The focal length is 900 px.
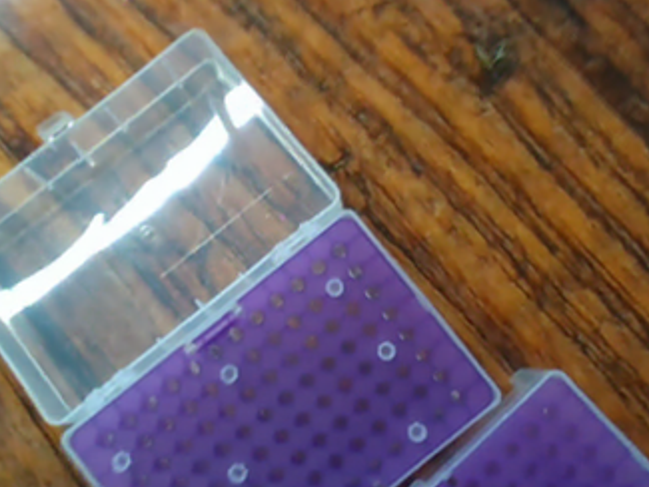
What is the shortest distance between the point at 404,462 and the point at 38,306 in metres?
0.15

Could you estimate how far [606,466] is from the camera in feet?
0.96

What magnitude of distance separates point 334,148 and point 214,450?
0.12 metres

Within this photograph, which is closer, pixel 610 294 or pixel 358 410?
pixel 358 410

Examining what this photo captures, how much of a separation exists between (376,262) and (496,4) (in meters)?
0.12

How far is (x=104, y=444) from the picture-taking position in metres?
0.29

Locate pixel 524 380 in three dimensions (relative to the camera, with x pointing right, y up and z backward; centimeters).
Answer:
(7.1, -4.9, -31.9)

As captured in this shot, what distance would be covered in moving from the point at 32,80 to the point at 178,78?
57mm

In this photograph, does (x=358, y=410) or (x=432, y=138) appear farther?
(x=432, y=138)

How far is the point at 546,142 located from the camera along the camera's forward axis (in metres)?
0.35

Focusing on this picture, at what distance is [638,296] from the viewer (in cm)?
34.5

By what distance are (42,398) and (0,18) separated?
0.15 meters

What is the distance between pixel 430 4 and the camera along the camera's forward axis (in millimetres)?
355

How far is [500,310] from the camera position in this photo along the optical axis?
0.34 meters

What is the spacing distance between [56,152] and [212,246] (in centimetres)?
6.8

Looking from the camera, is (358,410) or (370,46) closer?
(358,410)

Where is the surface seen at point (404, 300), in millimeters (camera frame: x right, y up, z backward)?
(27, -19, -299)

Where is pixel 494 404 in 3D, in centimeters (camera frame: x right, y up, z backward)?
(5.6, -5.3, -29.6)

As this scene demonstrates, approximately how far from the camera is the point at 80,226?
0.34 metres

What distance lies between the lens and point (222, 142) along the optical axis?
1.141 ft

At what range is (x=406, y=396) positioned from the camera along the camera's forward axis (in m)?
0.30
